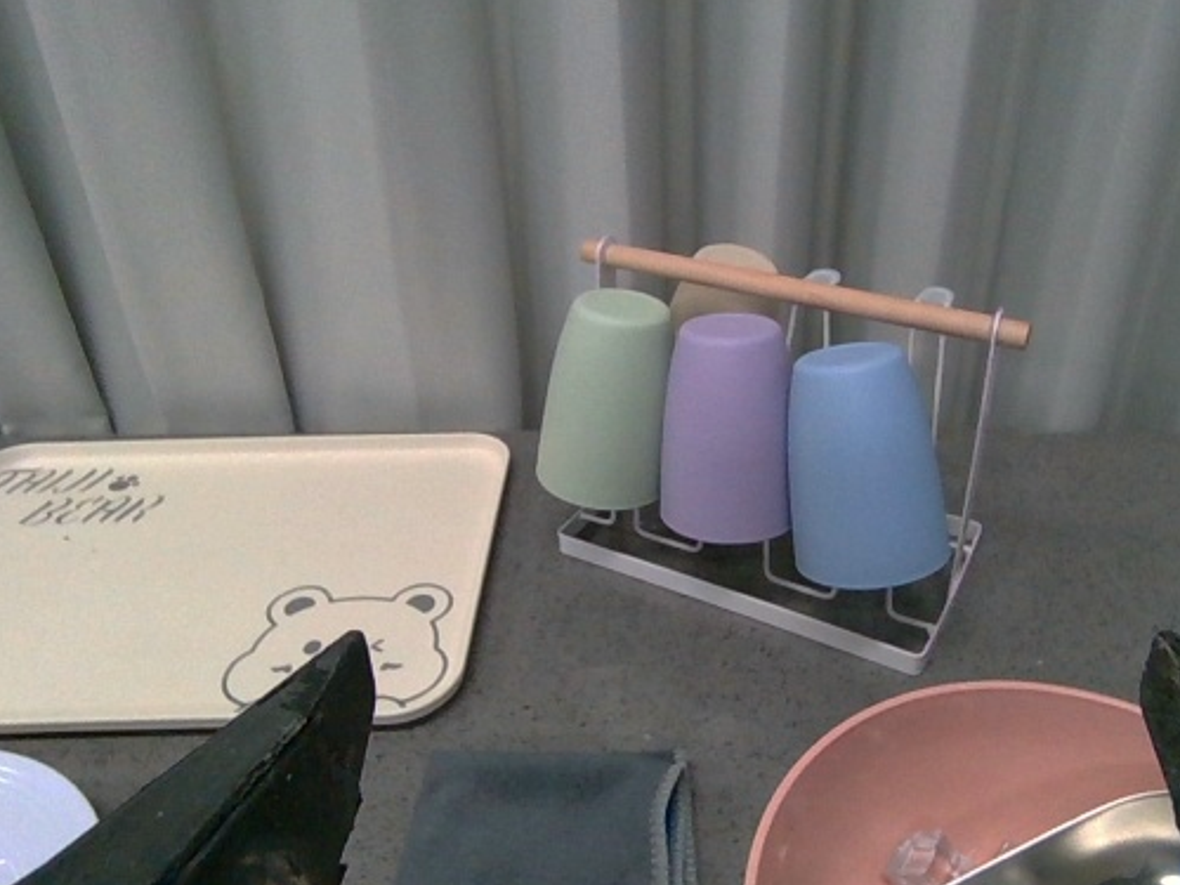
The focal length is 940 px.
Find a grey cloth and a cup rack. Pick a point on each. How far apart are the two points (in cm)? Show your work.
Grey cloth: pixel (548, 876), depth ≈ 37.8 cm
Cup rack: pixel (893, 624), depth ≈ 50.8 cm
Difference across the image ≈ 18.7 cm
Depth difference = 50.8 - 37.8 = 13.0 cm
Straight-line distance = sqrt(difference across the image^2 + depth difference^2) = sqrt(18.7^2 + 13.0^2) = 22.8 cm
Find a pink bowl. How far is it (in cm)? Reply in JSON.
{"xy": [994, 763], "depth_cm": 34.8}
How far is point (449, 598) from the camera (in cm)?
54.6
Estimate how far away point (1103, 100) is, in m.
0.603
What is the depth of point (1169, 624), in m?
0.518
